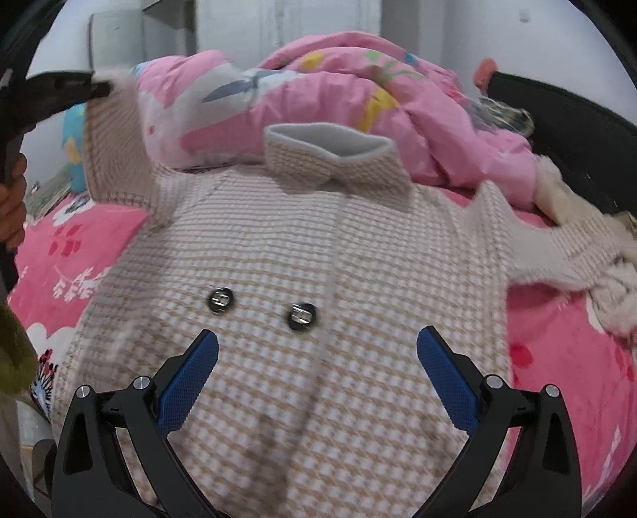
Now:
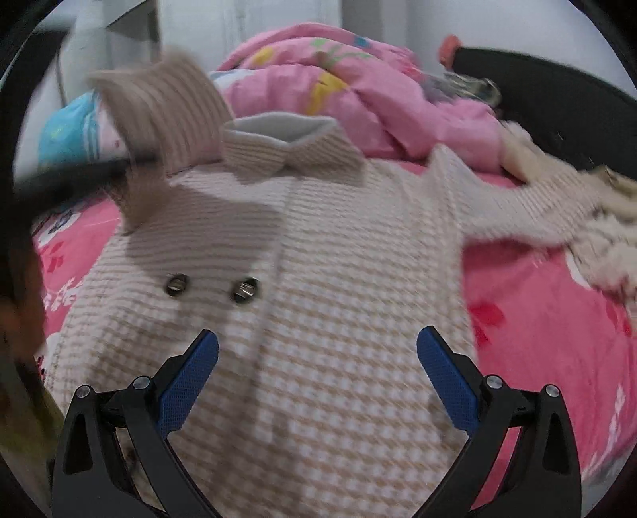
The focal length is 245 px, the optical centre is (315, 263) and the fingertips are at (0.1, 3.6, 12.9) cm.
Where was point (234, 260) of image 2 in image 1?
[285, 279]
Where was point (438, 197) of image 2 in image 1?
[485, 235]
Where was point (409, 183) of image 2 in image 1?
[456, 216]
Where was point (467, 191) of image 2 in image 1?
[510, 231]
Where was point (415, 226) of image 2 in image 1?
[462, 263]
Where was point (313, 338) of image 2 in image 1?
[370, 372]
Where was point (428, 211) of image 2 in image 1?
[474, 249]
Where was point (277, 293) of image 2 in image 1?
[335, 323]
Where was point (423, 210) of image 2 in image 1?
[469, 246]
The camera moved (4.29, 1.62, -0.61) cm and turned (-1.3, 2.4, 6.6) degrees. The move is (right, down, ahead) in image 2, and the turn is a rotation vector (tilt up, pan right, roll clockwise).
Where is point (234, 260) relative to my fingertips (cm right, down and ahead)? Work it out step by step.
In image 1: (285, 279)
Lens distortion: too large to triangulate
Estimated depth ~ 22.2 cm
Right of the camera ~ -7.6 cm
Down from the camera ~ -0.3 cm
Offset = (right, down, depth) - fingertips = (-7.6, -0.3, 22.2) - (0.1, 3.6, 12.9) = (-7.7, -3.9, 9.3) cm
Between the fingers? no
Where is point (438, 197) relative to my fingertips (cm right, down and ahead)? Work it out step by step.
In image 1: (485, 235)
Lens distortion: too large to triangulate
Estimated depth ~ 26.0 cm
Right of the camera ~ 14.8 cm
Down from the camera ~ -7.9 cm
Offset = (right, down, depth) - fingertips = (14.8, -7.9, 26.0) - (0.1, 3.6, 12.9) = (14.7, -11.5, 13.1) cm
Between the fingers? no
